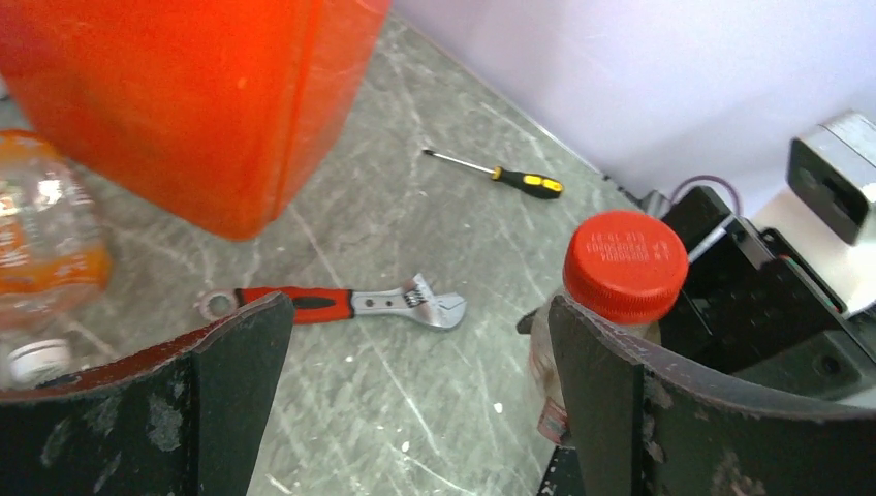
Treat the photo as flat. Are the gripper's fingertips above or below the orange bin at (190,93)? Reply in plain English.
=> The gripper's fingertips appear below the orange bin at (190,93) in the photo.
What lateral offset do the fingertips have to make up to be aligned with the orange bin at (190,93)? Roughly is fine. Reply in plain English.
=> Compared with the fingertips, the orange bin at (190,93) sits off to the side by 15 cm to the left.
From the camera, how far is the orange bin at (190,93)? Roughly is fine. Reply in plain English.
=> Relative to the camera, the orange bin at (190,93) sits at a depth of 28 cm.
